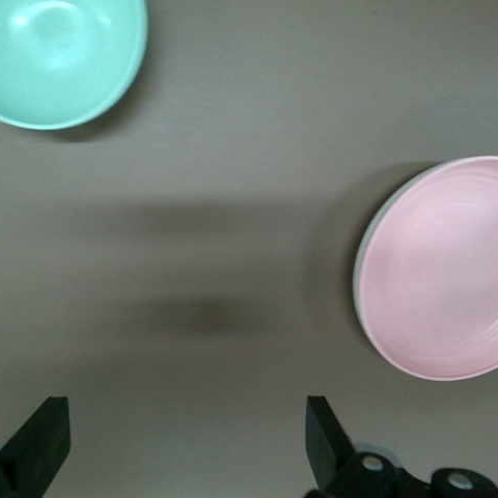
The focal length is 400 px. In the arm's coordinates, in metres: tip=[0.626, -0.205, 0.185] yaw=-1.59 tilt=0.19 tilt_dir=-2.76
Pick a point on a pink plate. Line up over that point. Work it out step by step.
Pink plate: pixel (449, 272)
Where the gripper would land: (185, 268)
Error right in the image ≈ 0.239 m
Error up in the image ≈ -0.011 m
Image right, in the arm's axes = (cos(yaw), sin(yaw)) = (cos(-1.59), sin(-1.59)) = (-0.019, -1.000)
Image up, in the arm's axes = (-sin(yaw), cos(yaw)) = (1.000, -0.019)
Move = error right × image right + error up × image up = 0.239 × (-0.019, -1.000) + (-0.011) × (1.000, -0.019) = (-0.016, -0.239) m
Goal = tip + move = (0.626, -0.205) + (-0.016, -0.239) = (0.610, -0.444) m
Distance to move = √((-0.016)² + (-0.239)²) = 0.240 m
Lined up already (within 0.02 m)? 0.240 ≥ 0.02, so no
